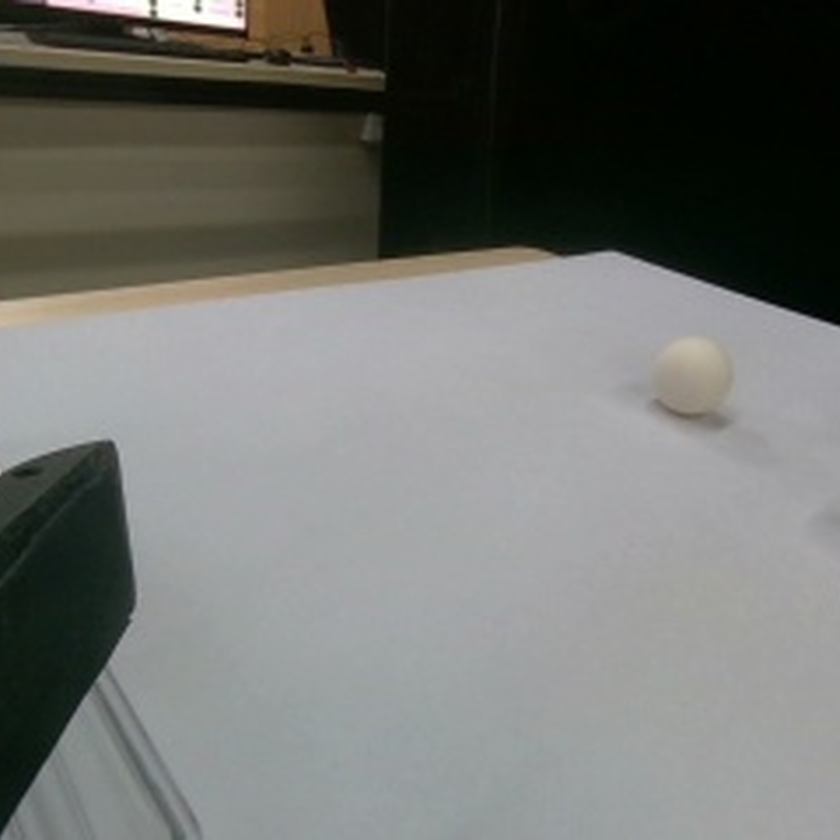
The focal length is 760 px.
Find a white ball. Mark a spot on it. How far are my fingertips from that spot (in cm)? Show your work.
Where the fingertips would meet: at (478, 470), depth ≈ 11.4 cm
White ball: at (694, 362), depth ≈ 37.4 cm
Ahead = object depth − fingertip depth = 37.4 − 11.4 = 26.0 cm
Right of the fingertips ≈ 12.9 cm
Down from the fingertips ≈ -3.6 cm
Straight-line distance = √(ahead² + right² + down²) = √(26.0² + 12.9² + (-3.6)²) = 29.2 cm
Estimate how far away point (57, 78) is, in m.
1.313
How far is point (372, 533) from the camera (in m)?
0.270
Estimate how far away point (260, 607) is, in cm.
23.0
